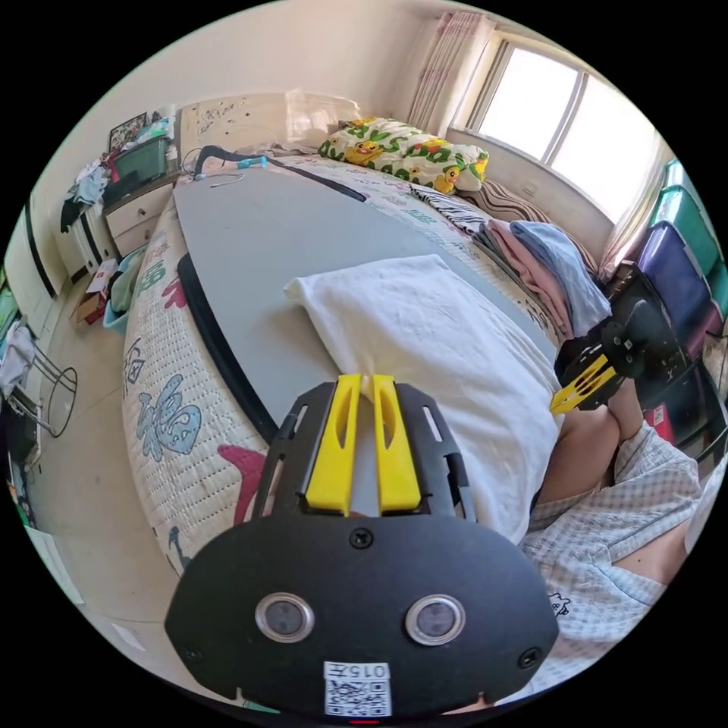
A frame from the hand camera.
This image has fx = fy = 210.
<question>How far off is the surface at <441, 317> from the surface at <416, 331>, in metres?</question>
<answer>0.054</answer>
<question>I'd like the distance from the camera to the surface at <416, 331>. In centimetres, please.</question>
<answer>22.5</answer>
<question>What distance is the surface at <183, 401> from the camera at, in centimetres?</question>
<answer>16.5</answer>
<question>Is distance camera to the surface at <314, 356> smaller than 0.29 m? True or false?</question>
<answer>True.</answer>
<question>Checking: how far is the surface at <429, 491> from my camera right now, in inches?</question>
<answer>2.4</answer>
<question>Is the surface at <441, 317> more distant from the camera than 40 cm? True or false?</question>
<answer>False.</answer>
